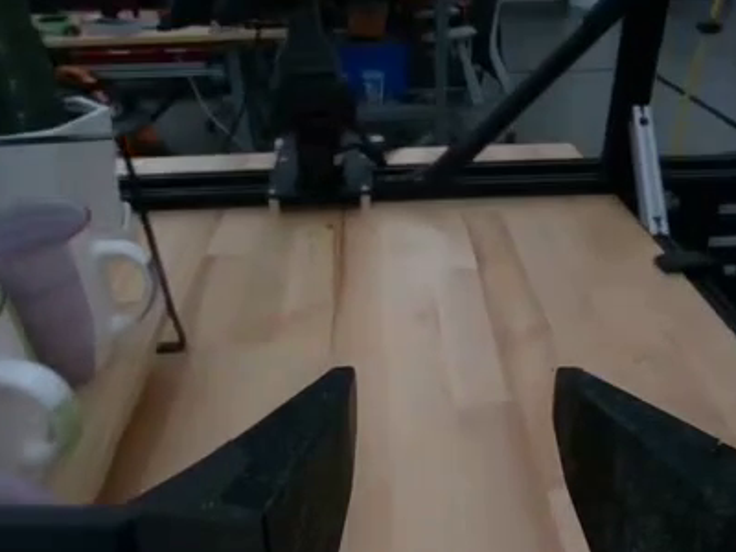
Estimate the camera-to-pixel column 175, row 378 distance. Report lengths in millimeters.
470 millimetres
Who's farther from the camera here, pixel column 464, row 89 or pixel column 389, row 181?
pixel column 464, row 89
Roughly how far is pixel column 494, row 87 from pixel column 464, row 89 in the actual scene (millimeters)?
324 millimetres
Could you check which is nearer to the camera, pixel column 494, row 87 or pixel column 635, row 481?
pixel column 635, row 481
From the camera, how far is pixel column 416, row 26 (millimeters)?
3097 millimetres
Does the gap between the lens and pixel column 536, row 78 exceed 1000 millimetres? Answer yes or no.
no
